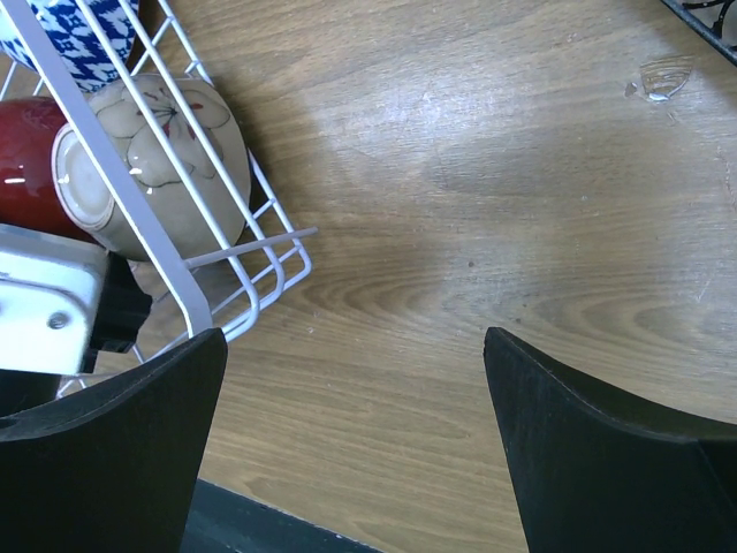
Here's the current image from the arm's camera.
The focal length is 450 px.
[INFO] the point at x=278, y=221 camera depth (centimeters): 28
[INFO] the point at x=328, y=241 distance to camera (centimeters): 26
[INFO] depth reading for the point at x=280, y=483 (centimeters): 35
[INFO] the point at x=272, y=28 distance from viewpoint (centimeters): 24
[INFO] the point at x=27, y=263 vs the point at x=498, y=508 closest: point at x=27, y=263
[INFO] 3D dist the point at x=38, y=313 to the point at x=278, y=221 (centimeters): 14
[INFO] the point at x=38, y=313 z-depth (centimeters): 15
